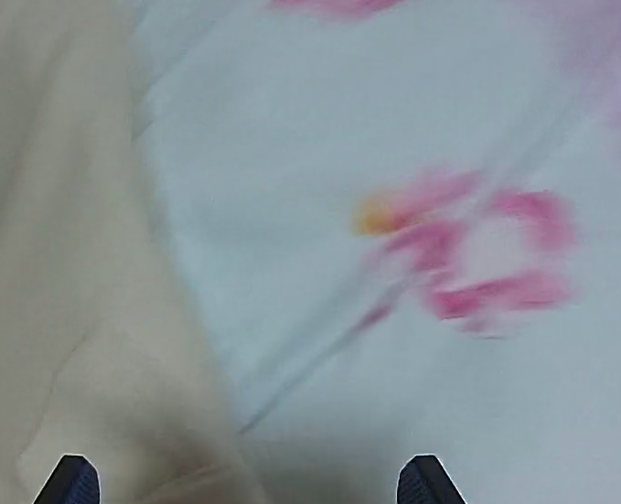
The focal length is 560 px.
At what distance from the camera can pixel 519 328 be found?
204 millimetres

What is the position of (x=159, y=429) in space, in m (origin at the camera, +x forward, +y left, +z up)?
(0.175, 0.049, -0.058)

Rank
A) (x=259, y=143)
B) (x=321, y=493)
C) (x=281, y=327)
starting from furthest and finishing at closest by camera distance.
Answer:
(x=259, y=143) → (x=281, y=327) → (x=321, y=493)

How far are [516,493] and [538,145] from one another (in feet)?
0.481

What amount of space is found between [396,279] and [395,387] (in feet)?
0.141

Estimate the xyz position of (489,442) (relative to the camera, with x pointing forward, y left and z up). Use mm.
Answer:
(186, -66, -66)

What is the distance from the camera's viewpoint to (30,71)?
10.07 inches

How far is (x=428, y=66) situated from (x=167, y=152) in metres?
0.130

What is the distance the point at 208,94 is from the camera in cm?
26.0

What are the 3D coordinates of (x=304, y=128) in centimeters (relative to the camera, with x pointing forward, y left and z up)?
(24.9, 0.2, 5.5)

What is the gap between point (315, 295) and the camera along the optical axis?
219 millimetres

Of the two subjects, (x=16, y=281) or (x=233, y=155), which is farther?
(x=233, y=155)

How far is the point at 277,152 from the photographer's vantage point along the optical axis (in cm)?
24.5

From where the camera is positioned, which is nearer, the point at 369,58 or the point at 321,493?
the point at 321,493

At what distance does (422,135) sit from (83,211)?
0.148 meters

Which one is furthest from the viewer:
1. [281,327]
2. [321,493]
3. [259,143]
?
[259,143]

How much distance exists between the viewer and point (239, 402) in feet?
0.640

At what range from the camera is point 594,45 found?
0.257 meters

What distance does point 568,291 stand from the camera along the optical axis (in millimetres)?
207

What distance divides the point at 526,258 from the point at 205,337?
13.1 centimetres

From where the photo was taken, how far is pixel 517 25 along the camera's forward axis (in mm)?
267

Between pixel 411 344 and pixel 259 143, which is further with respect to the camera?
pixel 259 143

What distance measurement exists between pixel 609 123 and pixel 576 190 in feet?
0.148
